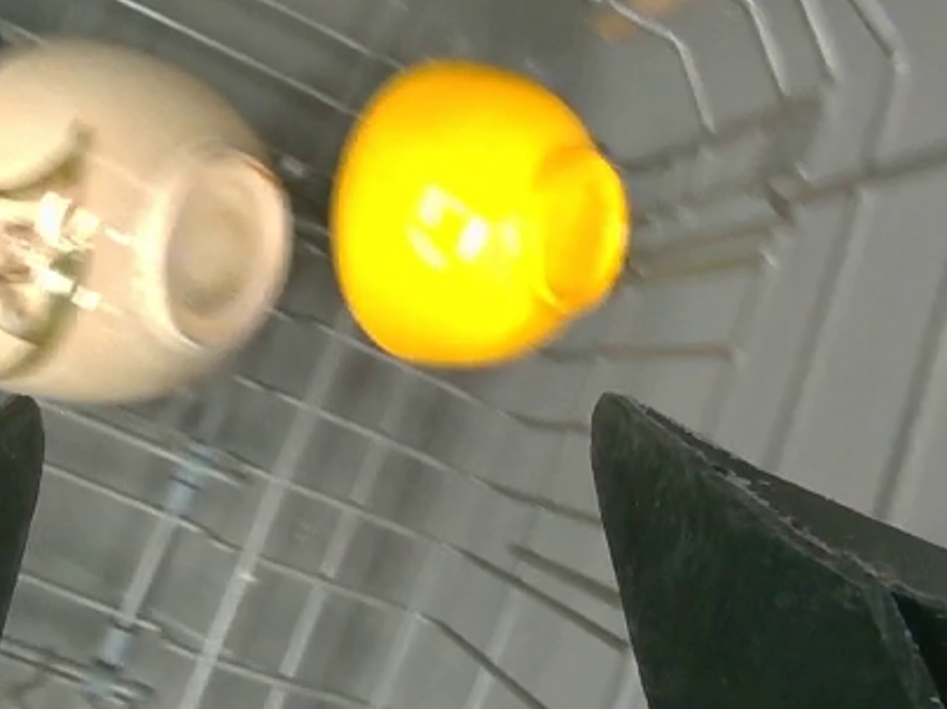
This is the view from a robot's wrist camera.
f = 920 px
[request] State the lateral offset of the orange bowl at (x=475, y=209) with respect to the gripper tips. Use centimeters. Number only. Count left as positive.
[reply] -4.6
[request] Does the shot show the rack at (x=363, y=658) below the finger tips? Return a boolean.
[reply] true
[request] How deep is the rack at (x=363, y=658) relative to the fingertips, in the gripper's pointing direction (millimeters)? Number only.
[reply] 50
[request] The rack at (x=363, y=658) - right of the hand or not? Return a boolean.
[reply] true
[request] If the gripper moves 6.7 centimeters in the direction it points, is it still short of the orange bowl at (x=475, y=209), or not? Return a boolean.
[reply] true
